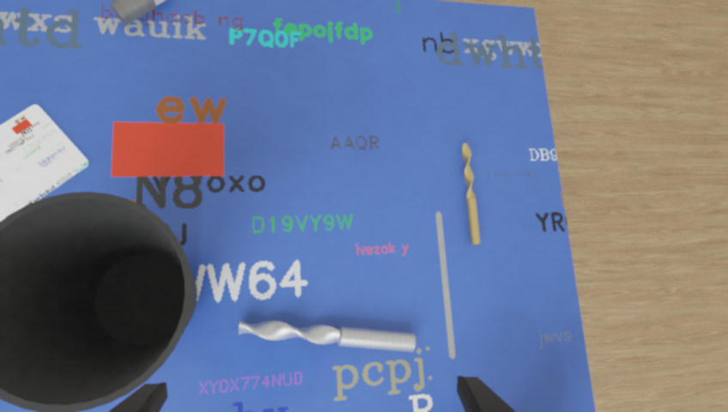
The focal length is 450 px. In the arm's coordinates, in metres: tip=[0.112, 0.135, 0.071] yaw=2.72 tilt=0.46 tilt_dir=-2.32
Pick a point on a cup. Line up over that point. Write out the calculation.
Cup: at (87, 300)
Spot straight below the gripper: (294, 347)
Gap right in the picture ≈ -0.123 m
Gap up in the picture ≈ 0.032 m
Picture right, in the arm's axes = (cos(yaw), sin(yaw)) = (cos(2.72), sin(2.72)) = (-0.912, 0.409)
Picture up, in the arm's axes = (-sin(yaw), cos(yaw)) = (-0.409, -0.912)
Move = gap right × picture right + gap up × picture up = -0.123 × (-0.912, 0.409) + 0.032 × (-0.409, -0.912) = (0.099, -0.079) m
Goal = tip + move = (0.112, 0.135) + (0.099, -0.079) = (0.211, 0.056) m
Distance to move = √(0.099² + (-0.079)²) = 0.127 m
Lined up to begin with (within 0.02 m)? 0.127 ≥ 0.02, so no
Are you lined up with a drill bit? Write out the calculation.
Drill bit: at (334, 336)
Spot straight below the gripper: (294, 347)
Gap right in the picture ≈ 0.025 m
Gap up in the picture ≈ 0.007 m
Picture right, in the arm's axes = (cos(yaw), sin(yaw)) = (cos(2.72), sin(2.72)) = (-0.912, 0.409)
Picture up, in the arm's axes = (-sin(yaw), cos(yaw)) = (-0.409, -0.912)
Move = gap right × picture right + gap up × picture up = 0.025 × (-0.912, 0.409) + 0.007 × (-0.409, -0.912) = (-0.026, 0.004) m
Goal = tip + move = (0.112, 0.135) + (-0.026, 0.004) = (0.086, 0.139) m
Distance to move = √((-0.026)² + 0.004²) = 0.026 m
Lined up (within 0.02 m)? 0.026 ≥ 0.02, so no
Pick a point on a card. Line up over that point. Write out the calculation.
Card: at (33, 159)
Spot straight below the gripper: (294, 347)
Gap right in the picture ≈ -0.167 m
Gap up in the picture ≈ 0.122 m
Picture right, in the arm's axes = (cos(yaw), sin(yaw)) = (cos(2.72), sin(2.72)) = (-0.912, 0.409)
Picture up, in the arm's axes = (-sin(yaw), cos(yaw)) = (-0.409, -0.912)
Move = gap right × picture right + gap up × picture up = -0.167 × (-0.912, 0.409) + 0.122 × (-0.409, -0.912) = (0.102, -0.180) m
Goal = tip + move = (0.112, 0.135) + (0.102, -0.180) = (0.214, -0.045) m
Distance to move = √(0.102² + (-0.180)²) = 0.207 m
Lined up to begin with (within 0.02 m)? 0.207 ≥ 0.02, so no
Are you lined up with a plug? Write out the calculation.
Plug: at (133, 9)
Spot straight below the gripper: (294, 347)
Gap right in the picture ≈ -0.113 m
Gap up in the picture ≈ 0.229 m
Picture right, in the arm's axes = (cos(yaw), sin(yaw)) = (cos(2.72), sin(2.72)) = (-0.912, 0.409)
Picture up, in the arm's axes = (-sin(yaw), cos(yaw)) = (-0.409, -0.912)
Move = gap right × picture right + gap up × picture up = -0.113 × (-0.912, 0.409) + 0.229 × (-0.409, -0.912) = (0.009, -0.255) m
Goal = tip + move = (0.112, 0.135) + (0.009, -0.255) = (0.121, -0.120) m
Distance to move = √(0.009² + (-0.255)²) = 0.255 m
Lined up (within 0.02 m)? 0.255 ≥ 0.02, so no
